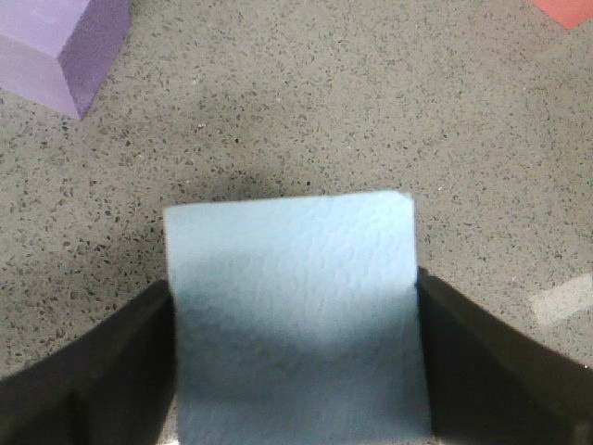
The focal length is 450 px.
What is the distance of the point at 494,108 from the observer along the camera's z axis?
12.08 inches

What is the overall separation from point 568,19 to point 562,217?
15.3 centimetres

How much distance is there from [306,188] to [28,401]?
197mm

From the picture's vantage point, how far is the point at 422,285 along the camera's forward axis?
0.104 metres

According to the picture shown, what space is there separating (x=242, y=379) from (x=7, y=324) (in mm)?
147

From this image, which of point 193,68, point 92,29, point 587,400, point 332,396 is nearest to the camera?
point 587,400

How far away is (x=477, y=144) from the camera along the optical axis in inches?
11.63

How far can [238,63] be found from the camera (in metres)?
0.257

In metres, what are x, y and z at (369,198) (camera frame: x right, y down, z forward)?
(0.017, -0.001, 0.107)

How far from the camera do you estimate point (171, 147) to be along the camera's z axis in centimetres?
23.5

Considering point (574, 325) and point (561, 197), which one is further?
point (561, 197)

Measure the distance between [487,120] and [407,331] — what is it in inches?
9.35

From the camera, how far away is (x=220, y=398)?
0.100 m

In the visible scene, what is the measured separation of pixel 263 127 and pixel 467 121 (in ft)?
0.451

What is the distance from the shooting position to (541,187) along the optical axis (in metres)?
0.303

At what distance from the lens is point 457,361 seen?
0.089m

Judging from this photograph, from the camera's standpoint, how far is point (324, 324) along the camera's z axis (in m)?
0.103

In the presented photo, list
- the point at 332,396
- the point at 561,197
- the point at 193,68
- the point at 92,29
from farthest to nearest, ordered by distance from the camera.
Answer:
the point at 561,197 > the point at 193,68 > the point at 92,29 > the point at 332,396

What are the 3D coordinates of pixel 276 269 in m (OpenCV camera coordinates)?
(-0.005, 0.015, 0.103)

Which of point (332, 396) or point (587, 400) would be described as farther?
point (332, 396)

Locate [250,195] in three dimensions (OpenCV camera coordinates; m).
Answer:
(-0.025, -0.004, 0.242)

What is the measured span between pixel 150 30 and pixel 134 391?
212 mm

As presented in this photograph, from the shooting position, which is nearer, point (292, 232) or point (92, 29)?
point (292, 232)
